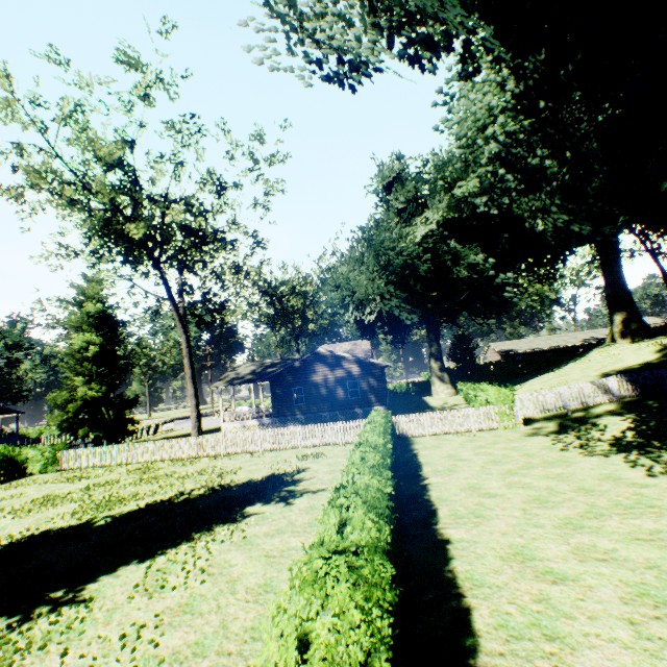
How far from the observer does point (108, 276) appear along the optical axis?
26016 mm

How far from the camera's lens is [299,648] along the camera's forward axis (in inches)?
119

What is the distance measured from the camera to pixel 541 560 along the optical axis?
6527 mm

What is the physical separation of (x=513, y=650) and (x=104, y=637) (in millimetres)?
6637

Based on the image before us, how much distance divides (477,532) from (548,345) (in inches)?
2395

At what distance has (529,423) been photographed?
1875cm

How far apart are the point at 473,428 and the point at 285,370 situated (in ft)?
56.3

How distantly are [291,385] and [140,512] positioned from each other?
18.3 meters

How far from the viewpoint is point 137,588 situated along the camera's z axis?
7324 mm

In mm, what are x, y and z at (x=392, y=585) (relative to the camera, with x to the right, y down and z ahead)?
(744, 3181, 4215)

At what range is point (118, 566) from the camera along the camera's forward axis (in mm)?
8414

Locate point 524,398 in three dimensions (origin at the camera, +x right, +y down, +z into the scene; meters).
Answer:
(10.48, 3.57, 18.28)

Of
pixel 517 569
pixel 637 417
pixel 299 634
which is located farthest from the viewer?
pixel 637 417

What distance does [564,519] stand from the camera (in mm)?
7969

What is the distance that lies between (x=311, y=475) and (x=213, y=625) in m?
8.54

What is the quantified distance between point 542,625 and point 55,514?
55.0 feet

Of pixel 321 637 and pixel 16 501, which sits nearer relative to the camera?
pixel 321 637

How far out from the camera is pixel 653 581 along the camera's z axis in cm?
559

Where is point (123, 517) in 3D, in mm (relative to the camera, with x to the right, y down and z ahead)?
(-7551, 6614, 11992)

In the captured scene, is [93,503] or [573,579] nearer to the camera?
[573,579]

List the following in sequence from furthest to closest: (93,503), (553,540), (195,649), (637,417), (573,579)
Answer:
(637,417)
(93,503)
(553,540)
(573,579)
(195,649)

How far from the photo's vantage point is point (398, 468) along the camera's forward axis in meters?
13.7

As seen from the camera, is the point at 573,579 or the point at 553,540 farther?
the point at 553,540
